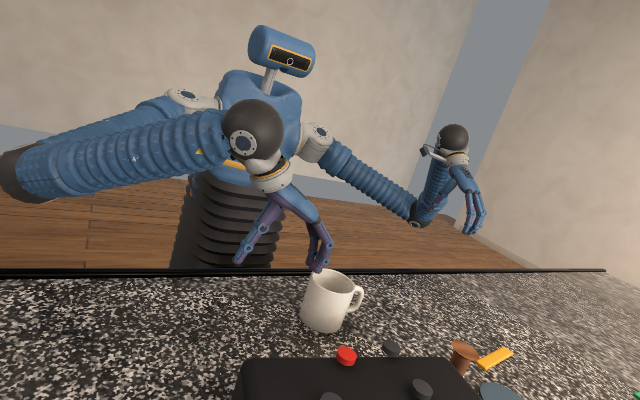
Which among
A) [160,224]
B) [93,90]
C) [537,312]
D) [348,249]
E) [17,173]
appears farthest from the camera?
[93,90]

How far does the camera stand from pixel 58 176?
0.551m

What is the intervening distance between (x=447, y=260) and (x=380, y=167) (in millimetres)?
3007

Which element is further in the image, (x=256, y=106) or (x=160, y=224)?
(x=160, y=224)

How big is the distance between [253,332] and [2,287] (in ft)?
1.205

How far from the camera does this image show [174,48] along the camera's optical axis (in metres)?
4.283

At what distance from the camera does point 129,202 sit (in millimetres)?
2894

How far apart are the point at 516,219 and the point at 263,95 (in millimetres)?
4603

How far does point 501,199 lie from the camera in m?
4.929

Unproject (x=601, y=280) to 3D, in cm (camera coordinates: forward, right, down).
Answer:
(158.0, 127.4, 36.4)

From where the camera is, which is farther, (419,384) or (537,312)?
(537,312)

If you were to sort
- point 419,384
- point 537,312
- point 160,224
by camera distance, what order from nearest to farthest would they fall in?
point 419,384 → point 537,312 → point 160,224

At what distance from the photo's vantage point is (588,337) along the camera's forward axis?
946mm

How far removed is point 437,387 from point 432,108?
22.382 feet

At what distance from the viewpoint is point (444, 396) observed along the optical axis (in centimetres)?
44.4

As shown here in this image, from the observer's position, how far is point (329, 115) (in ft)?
18.576

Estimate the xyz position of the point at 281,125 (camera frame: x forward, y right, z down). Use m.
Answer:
(0.480, -0.053, -0.103)

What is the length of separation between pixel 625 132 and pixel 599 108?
1.339 feet

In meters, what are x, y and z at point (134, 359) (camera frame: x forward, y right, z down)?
(0.455, -0.242, 0.208)

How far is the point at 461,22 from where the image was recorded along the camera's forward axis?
20.423 ft

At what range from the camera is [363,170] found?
4.484ft

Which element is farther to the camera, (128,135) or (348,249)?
(348,249)

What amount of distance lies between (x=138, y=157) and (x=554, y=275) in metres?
1.575
